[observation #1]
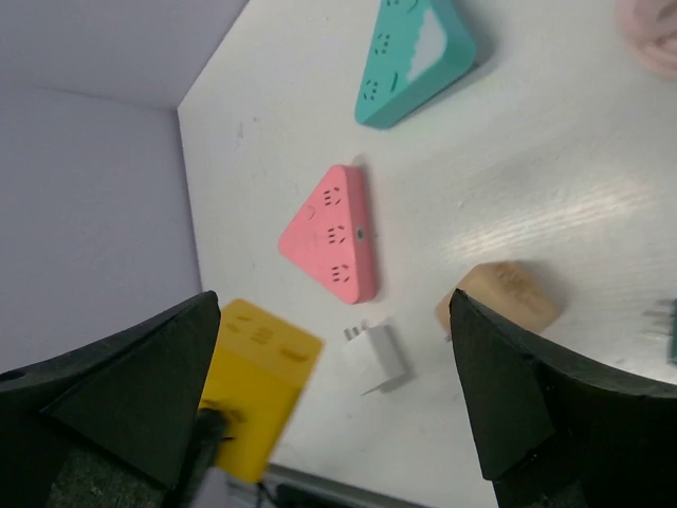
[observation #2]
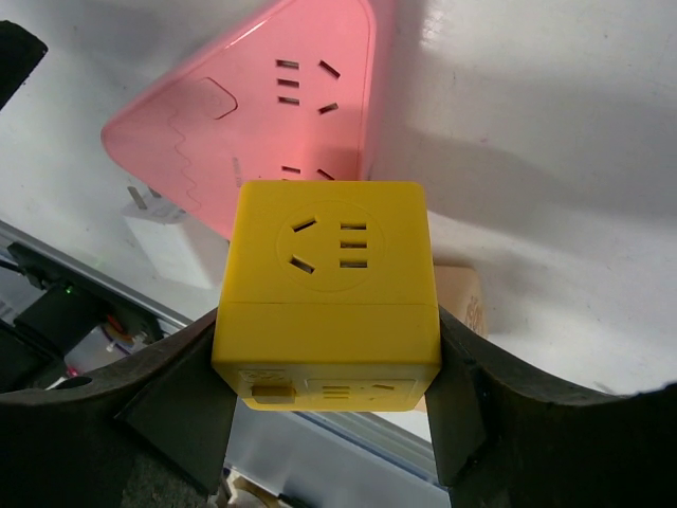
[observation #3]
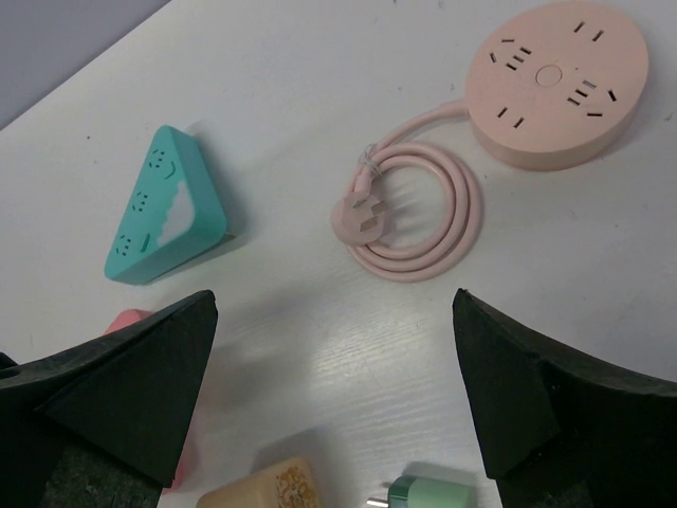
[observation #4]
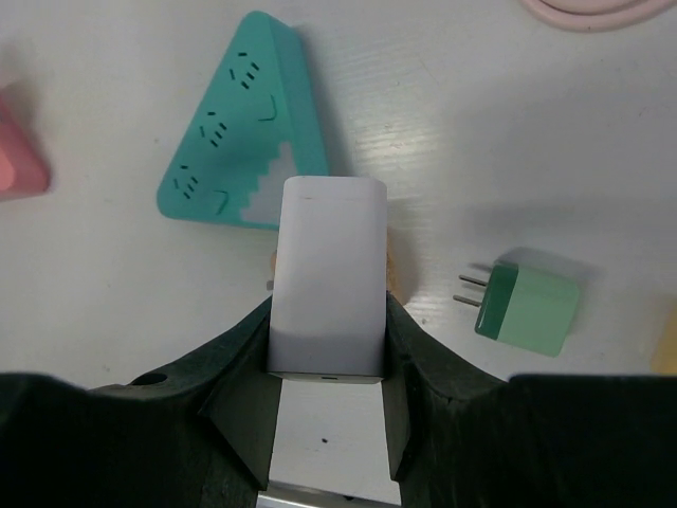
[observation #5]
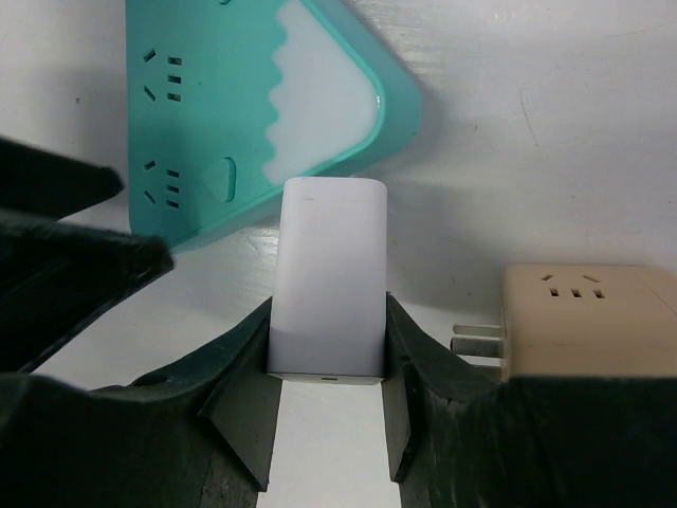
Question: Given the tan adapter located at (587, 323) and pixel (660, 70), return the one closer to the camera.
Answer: tan adapter located at (587, 323)

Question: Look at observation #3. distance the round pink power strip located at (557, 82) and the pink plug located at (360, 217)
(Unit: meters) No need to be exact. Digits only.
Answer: 0.15

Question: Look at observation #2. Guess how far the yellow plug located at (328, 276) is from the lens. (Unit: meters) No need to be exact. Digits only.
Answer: 0.11

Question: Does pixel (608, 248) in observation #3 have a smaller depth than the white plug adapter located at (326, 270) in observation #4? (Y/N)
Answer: N

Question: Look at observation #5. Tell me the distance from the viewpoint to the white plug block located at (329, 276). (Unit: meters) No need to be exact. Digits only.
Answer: 0.11

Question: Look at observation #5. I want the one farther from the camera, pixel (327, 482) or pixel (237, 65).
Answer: pixel (327, 482)

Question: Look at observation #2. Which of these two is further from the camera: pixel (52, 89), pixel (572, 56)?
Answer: pixel (52, 89)

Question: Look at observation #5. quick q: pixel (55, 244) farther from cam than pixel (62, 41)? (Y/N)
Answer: N

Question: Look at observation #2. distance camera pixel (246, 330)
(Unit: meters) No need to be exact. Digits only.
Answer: 0.10

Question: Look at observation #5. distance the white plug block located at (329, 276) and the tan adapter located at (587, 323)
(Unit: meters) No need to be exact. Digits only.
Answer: 0.07

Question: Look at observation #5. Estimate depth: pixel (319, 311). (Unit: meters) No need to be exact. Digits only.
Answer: 0.11

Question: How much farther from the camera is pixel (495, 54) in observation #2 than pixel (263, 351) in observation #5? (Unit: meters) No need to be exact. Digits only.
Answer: 0.03

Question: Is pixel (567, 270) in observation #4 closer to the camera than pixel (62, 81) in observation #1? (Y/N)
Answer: Y

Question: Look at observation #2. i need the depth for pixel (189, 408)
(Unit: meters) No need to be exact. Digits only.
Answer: 0.09

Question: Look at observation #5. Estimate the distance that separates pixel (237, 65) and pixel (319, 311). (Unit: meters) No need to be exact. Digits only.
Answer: 0.09

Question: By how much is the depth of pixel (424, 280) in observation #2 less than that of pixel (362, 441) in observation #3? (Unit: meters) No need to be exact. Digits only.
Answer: 0.17

